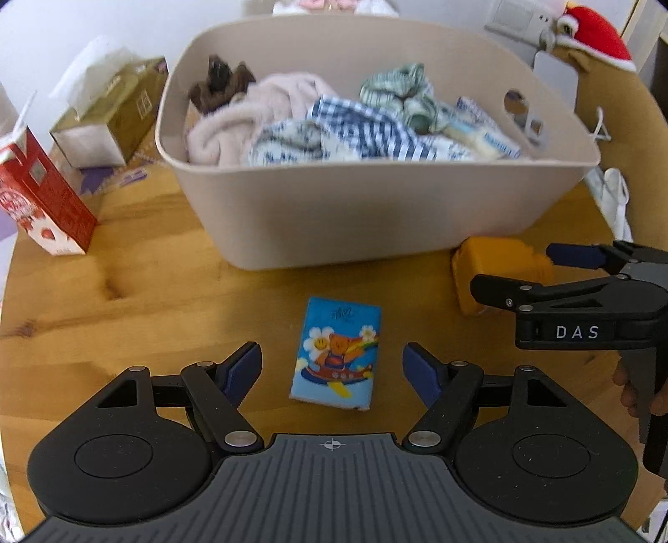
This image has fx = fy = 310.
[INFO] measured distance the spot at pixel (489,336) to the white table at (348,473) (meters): not in view
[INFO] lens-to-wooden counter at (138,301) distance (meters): 0.21
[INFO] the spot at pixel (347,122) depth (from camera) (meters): 0.17
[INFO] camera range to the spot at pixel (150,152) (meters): 0.28
